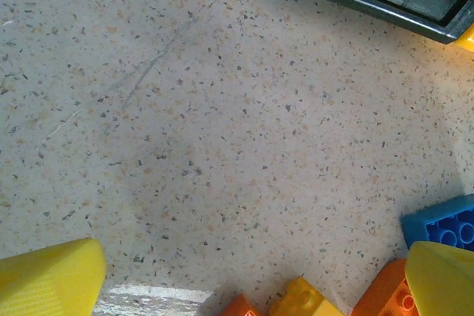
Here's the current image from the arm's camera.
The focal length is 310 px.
Query: Would the test x > width / 2 evaluate to true for the blue brick at (457, 228)?
A. no B. yes
Result: B.
Query: To nudge the blue brick at (457, 228) with the gripper, which way should the gripper head, left or right, from the camera's view?
A. left B. right
Result: B.
